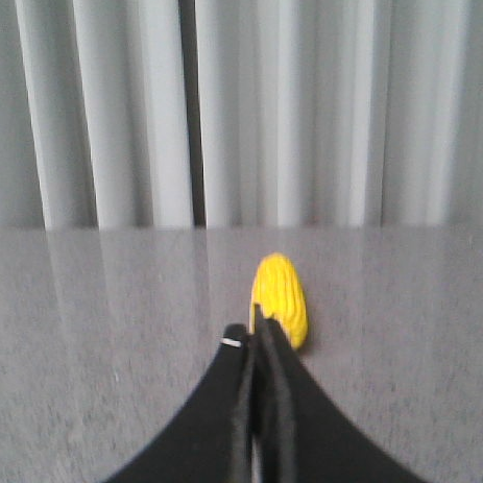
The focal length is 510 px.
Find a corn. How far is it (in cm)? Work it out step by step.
Position in the image: (275, 290)
Endpoints: (251, 300), (304, 300)
Size in the image = 304 - 251 = 53 px
Actual size ≈ 4.8 cm
Depth = focal length * actual size / size in the image = 510 * 4.8 / 53 = 46.2 cm
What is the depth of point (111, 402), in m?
0.39
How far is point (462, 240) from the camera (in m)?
0.73
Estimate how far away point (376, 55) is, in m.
0.70
